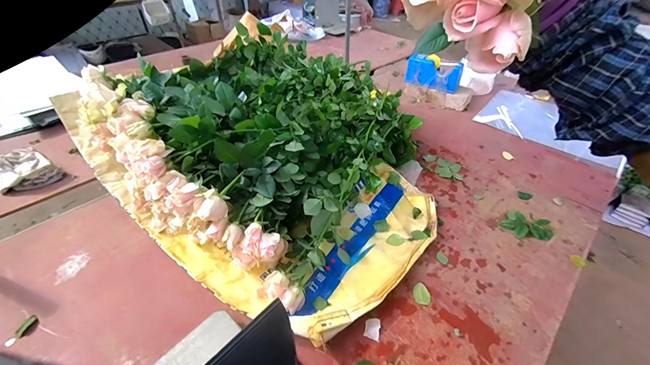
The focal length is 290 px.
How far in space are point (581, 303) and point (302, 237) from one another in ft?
5.05

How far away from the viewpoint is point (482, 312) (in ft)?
1.76

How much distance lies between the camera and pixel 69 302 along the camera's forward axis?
0.55 m

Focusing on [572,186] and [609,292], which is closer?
[572,186]

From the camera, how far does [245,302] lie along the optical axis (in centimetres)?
51.1

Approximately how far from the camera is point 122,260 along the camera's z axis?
1.989 feet

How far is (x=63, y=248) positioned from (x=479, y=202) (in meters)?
0.98

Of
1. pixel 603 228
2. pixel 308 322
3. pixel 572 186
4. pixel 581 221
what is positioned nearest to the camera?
pixel 308 322

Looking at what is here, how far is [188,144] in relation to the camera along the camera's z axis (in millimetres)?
562

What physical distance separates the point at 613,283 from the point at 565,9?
180.1 cm

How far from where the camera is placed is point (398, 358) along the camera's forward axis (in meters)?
0.48

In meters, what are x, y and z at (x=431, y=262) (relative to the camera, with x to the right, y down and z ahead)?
(0.223, 0.168, 0.611)

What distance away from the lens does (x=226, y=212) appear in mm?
509

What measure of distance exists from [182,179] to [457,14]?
0.48 metres

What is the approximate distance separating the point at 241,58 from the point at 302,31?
3.074ft

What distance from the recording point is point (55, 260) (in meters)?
0.63

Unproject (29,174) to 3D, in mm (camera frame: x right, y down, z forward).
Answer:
(-765, -21, 755)

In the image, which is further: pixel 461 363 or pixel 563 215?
pixel 563 215

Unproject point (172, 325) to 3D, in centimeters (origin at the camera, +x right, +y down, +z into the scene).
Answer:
(-26.9, 25.2, 51.5)

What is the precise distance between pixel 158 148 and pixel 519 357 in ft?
2.34

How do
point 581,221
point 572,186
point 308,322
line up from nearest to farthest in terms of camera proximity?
point 308,322
point 581,221
point 572,186

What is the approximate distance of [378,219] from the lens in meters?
0.68
